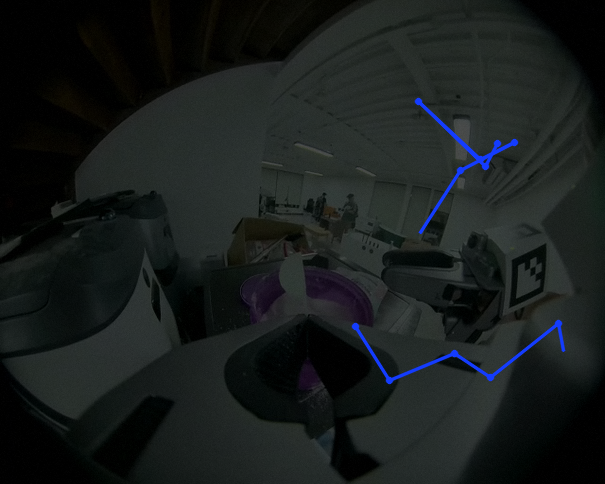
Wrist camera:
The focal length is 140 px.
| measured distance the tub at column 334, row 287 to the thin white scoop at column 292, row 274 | 15 cm. |
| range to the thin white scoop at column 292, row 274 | 14 cm. |
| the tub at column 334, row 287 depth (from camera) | 26 cm. |
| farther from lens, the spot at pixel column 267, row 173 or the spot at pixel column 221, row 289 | The spot at pixel column 267, row 173. |
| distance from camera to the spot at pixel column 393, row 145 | 239 cm. |
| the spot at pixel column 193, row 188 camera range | 103 cm. |
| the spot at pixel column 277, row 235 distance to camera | 114 cm. |
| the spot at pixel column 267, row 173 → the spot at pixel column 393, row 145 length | 405 cm. |
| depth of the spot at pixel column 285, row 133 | 288 cm. |
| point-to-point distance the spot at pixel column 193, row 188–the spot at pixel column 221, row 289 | 114 cm. |
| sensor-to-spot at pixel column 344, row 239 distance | 336 cm. |
